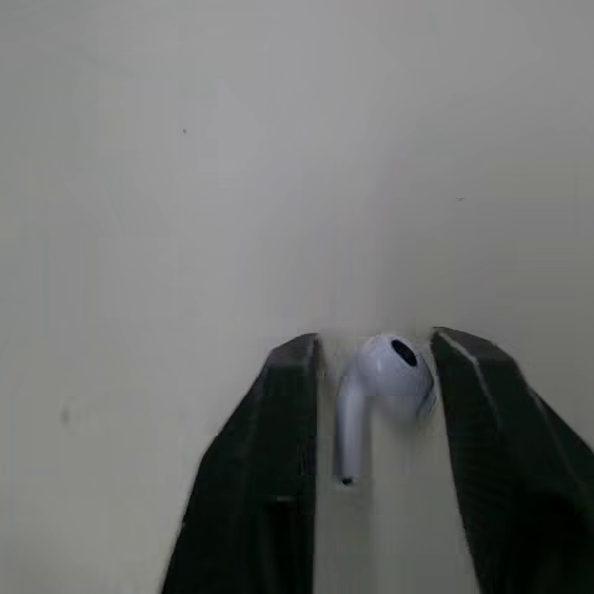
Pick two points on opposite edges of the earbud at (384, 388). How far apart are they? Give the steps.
Physical size ≈ 2.3 cm
Edge pixels: (335, 436), (420, 355)
Size in the image = sqrt((420 - 335)^2 + (436 - 355)^2) = 117 px
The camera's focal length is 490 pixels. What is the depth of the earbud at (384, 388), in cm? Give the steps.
Depth = focal length * physical size / size in the image = 490 * 2.3 / 117 = 9.6 cm
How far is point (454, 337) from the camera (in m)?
0.092
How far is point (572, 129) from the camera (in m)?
0.099
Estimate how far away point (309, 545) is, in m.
0.069
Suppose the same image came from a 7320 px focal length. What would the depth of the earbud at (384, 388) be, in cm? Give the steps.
Depth = focal length * physical size / size in the image = 7320 * 2.3 / 117 = 143.9 cm
